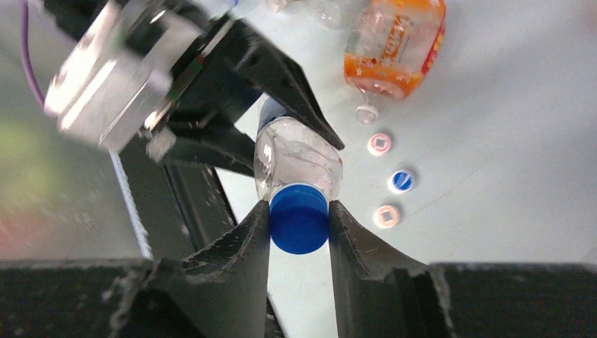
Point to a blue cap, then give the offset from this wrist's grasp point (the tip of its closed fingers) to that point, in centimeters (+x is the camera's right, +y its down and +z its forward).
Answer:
[299,218], offset (0.0, 0.4, -1.6)

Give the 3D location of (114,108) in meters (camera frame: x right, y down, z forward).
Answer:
(-0.072, -0.023, 0.116)

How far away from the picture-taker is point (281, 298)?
0.39 metres

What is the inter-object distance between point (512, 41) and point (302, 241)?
0.49 metres

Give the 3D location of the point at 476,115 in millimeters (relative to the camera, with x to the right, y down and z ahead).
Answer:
(245, -75, 420)

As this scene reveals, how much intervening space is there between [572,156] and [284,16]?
1.495 ft

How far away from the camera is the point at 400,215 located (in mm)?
399

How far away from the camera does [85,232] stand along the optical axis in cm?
42.4

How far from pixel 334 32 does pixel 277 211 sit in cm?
41.1

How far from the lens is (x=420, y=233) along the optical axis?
1.284ft

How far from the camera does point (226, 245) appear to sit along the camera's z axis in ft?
0.29

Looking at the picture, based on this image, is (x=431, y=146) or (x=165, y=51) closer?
(x=165, y=51)

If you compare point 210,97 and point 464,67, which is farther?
point 464,67

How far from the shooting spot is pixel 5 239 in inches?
16.92

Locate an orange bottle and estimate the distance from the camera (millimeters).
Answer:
(394, 42), 409 millimeters

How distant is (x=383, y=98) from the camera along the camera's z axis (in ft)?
1.43

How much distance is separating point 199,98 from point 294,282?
11.38 inches

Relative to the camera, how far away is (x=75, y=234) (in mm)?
425

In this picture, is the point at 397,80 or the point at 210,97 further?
the point at 397,80
